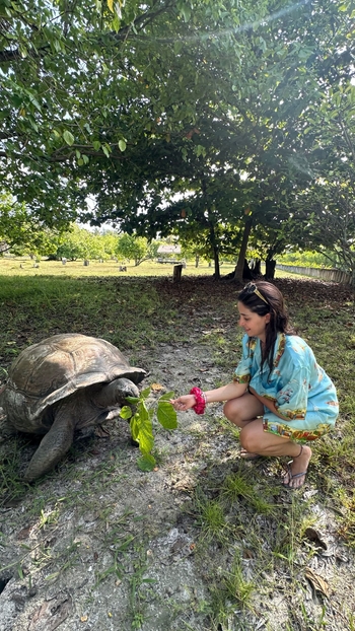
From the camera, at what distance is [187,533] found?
1745 mm

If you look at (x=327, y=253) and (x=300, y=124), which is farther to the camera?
(x=327, y=253)

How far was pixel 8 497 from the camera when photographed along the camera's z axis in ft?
6.52

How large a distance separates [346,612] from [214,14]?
5.65 meters

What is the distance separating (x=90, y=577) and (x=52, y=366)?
1.32m

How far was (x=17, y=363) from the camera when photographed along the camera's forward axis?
8.30 feet

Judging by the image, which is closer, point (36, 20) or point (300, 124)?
point (36, 20)

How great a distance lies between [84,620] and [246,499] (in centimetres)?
102

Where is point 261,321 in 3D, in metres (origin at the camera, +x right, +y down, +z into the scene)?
(0.50, 0.03, 1.84)

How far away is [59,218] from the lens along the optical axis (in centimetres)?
877

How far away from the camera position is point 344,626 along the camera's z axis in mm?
1388

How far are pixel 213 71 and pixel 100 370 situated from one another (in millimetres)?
5529

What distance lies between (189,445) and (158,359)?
5.20ft

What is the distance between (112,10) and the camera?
246 centimetres

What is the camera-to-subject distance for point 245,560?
1.61m

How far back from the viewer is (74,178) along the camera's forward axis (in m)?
8.52

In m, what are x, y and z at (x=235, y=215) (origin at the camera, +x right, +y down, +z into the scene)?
(1.63, -2.80, 8.72)

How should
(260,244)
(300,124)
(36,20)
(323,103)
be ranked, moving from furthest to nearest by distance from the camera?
(260,244) → (300,124) → (323,103) → (36,20)

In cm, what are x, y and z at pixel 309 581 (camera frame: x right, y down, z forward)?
(66, 132, 155)

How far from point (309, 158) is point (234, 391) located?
25.7 feet

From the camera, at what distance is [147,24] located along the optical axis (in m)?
4.66

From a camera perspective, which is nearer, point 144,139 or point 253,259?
point 144,139

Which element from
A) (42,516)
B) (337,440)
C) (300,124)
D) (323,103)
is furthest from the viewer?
(300,124)
